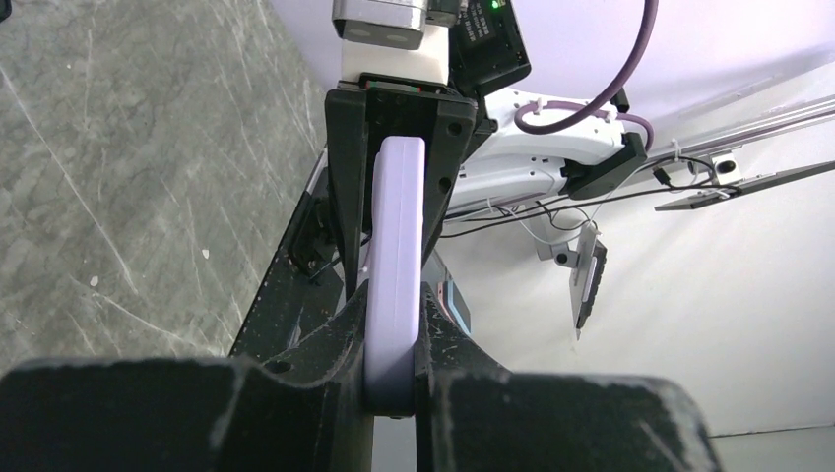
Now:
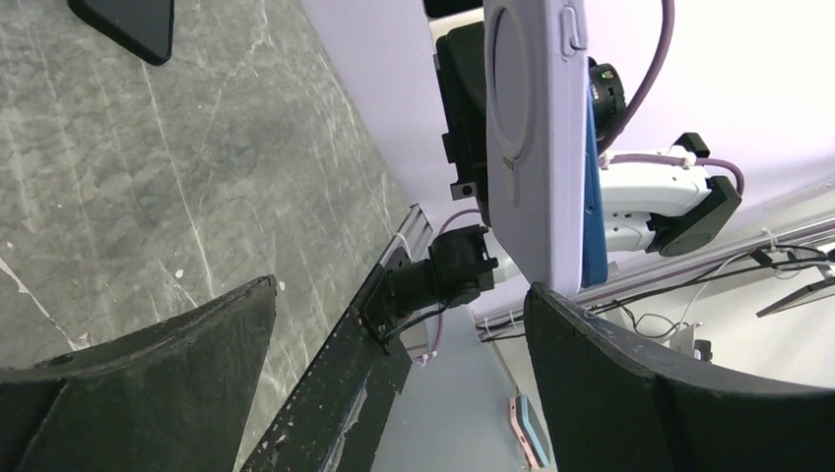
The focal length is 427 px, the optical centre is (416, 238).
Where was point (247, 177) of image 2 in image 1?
[147, 142]
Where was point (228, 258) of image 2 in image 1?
[144, 244]
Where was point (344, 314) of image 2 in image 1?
[273, 259]
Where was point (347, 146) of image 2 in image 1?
[260, 57]
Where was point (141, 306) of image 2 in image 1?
[62, 328]
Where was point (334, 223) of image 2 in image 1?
[253, 163]
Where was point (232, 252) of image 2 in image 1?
[147, 236]
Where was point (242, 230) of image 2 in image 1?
[153, 208]
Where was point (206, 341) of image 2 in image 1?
on the gripper
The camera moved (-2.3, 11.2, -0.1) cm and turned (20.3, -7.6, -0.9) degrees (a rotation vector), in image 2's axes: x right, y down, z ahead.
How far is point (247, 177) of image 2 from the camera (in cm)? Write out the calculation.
In image 1: (147, 142)
Lens distortion: small
Without the rotation = (147, 142) rotated by (-20.3, 7.6, 0.9) degrees = (224, 293)
Parallax in y = 293 - 177 = 116 px
Pixels from centre = 293 - 238 = 55 px
Depth = (focal length × move down - pixels from centre × move ahead) / parallax = (427 × 11.2 - 55 × (-0.1)) / 116 = (4782.4 - (-5.5)) / 116 = 4787.9 / 116 = 41.3 cm
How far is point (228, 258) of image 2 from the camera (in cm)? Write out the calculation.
In image 1: (144, 244)
Lens distortion: small
Without the rotation = (144, 244) rotated by (-20.3, 7.6, 0.9) degrees = (202, 393)
Parallax in y = 393 - 258 = 135 px
Pixels from centre = 393 - 238 = 155 px
Depth = (focal length × move down - pixels from centre × move ahead) / parallax = (427 × 11.2 - 155 × (-0.1)) / 135 = (4782.4 - (-15.5)) / 135 = 4797.9 / 135 = 35.5 cm
